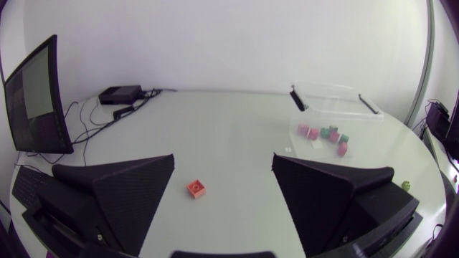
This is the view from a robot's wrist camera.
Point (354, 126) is 137 millimetres above the table.
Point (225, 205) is 0 millimetres above the table.
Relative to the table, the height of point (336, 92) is 155 millimetres.
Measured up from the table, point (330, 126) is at 134 millimetres.
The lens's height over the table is 340 millimetres.
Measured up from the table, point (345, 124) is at 143 millimetres.
